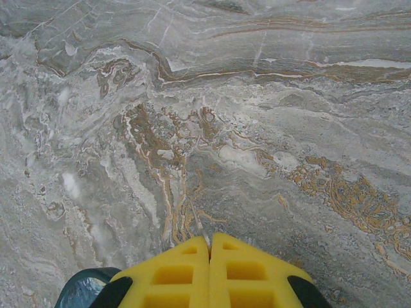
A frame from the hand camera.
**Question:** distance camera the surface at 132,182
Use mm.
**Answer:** About 206 millimeters from the camera.

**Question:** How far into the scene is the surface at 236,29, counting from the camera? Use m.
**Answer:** It's 0.229 meters away.

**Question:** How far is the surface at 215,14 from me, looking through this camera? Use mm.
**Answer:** 245 millimeters, roughly.

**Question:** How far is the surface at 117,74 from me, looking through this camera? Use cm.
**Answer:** Approximately 26.1 centimeters.

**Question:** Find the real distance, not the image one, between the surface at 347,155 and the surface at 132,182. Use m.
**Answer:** I'd say 0.160 meters.

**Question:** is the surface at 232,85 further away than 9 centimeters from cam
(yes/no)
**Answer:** Yes

